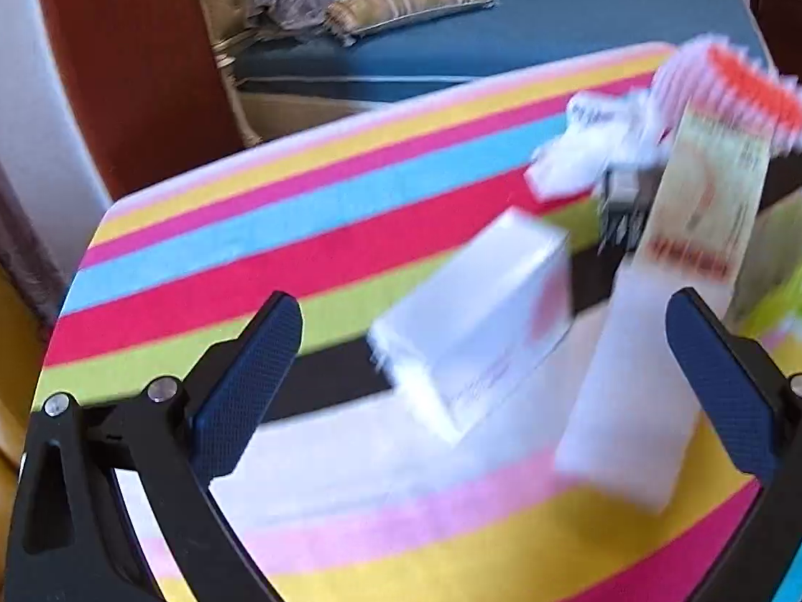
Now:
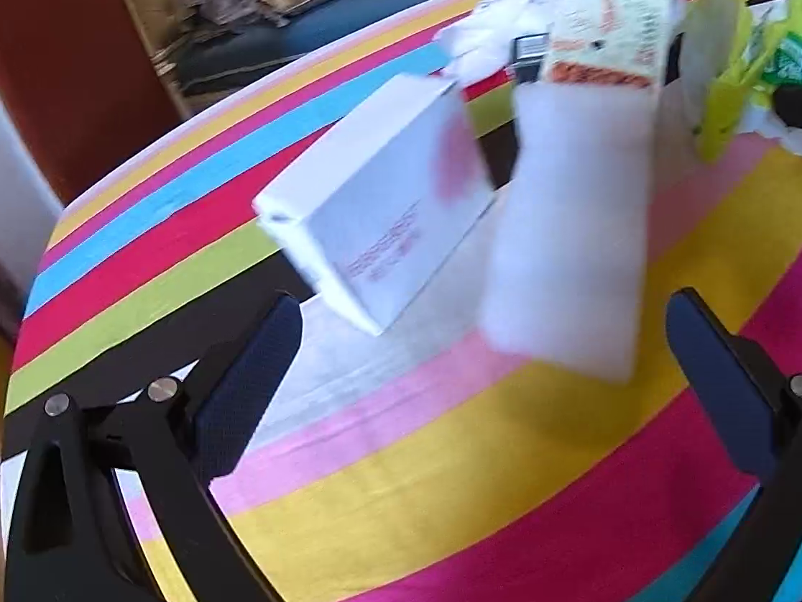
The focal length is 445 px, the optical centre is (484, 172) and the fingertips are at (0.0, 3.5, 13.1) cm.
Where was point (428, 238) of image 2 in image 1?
[512, 369]
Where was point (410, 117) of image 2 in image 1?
[523, 276]
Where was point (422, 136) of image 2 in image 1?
[530, 294]
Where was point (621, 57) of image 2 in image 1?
[711, 236]
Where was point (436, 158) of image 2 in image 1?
[535, 310]
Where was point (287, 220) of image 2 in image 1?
[410, 356]
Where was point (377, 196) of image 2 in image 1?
[485, 343]
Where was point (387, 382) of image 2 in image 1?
[460, 483]
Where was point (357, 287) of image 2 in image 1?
[453, 409]
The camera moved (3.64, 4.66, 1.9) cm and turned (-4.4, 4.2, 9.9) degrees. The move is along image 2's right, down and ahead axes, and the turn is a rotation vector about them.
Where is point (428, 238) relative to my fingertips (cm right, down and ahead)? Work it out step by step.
In image 1: (512, 369)
Lens distortion: too large to triangulate
Estimated depth ≈ 18.1 cm
Right of the camera = (x - centre x) · depth / focal length = (428 - 484) · 18.1 / 445 = -2.3 cm
Down from the camera = (y - centre y) · depth / focal length = (238 - 172) · 18.1 / 445 = 2.7 cm
Offset = (right, down, depth) - fingertips = (-2.3, 2.7, 18.1) - (0.0, 3.5, 13.1) = (-2.3, -0.8, 5.0) cm
Would the fingertips close on that exact spot? no
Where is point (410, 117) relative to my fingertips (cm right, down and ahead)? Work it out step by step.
In image 1: (523, 276)
Lens distortion: small
Corrected for the turn = (523, 276) rotated by (4.4, -4.2, -9.9) degrees = (504, 235)
Shift in y = 235 - 117 = 118 px
Pixels from centre = 235 - 172 = 63 px
Depth = (focal length · move down - pixels from centre · move ahead) / shift = (445 · 4.66 - 63 · 1.9) / 118 = (2073.7 - 119.7) / 118 = 1954 / 118 = 16.6 cm
Right of the camera = (x - centre x) · depth / focal length = (410 - 484) · 16.6 / 445 = -2.8 cm
Down from the camera = (y - centre y) · depth / focal length = (117 - 172) · 16.6 / 445 = -2.1 cm
Offset = (right, down, depth) - fingertips = (-2.8, -2.1, 16.6) - (0.0, 3.5, 13.1) = (-2.8, -5.6, 3.5) cm
Would the fingertips close on that exact spot? no
